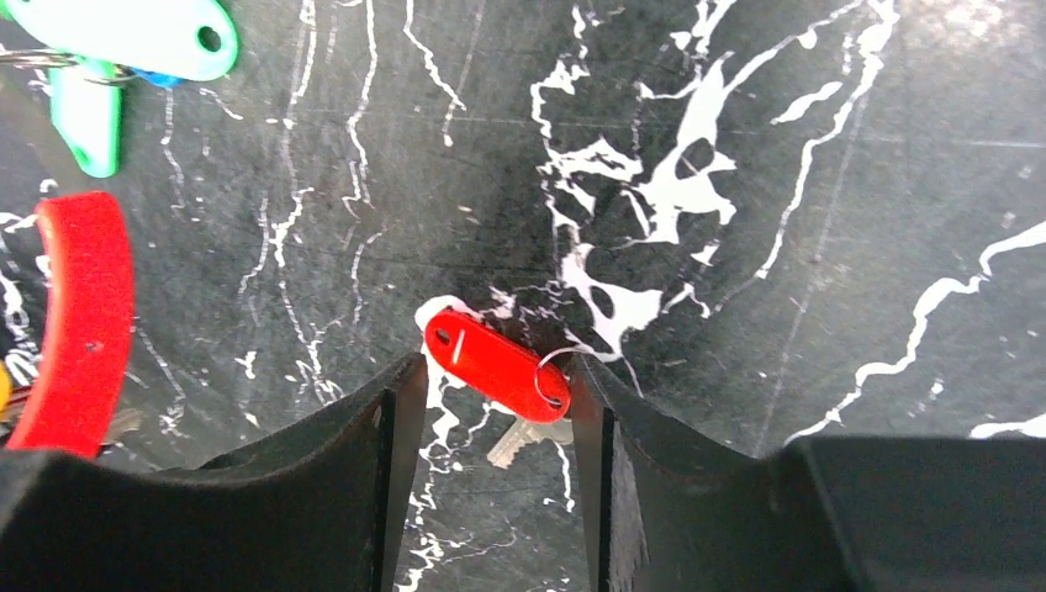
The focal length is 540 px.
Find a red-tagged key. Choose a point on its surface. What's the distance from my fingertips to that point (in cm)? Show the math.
Where the fingertips would meet: pixel (495, 364), depth ~ 14.9 cm
Red-tagged key: pixel (487, 360), depth ~ 15.4 cm
Forward = object depth - fingertip depth = 15.4 - 14.9 = 0.5 cm
Right of the fingertips ~ -0.3 cm
Down from the fingertips ~ -0.1 cm
Straight-line distance = sqrt(forward**2 + right**2 + down**2) = sqrt(0.5**2 + (-0.3)**2 + (-0.1)**2) = 0.6 cm
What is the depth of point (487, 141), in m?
0.127
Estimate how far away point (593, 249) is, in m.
0.133
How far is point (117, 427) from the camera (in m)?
0.278
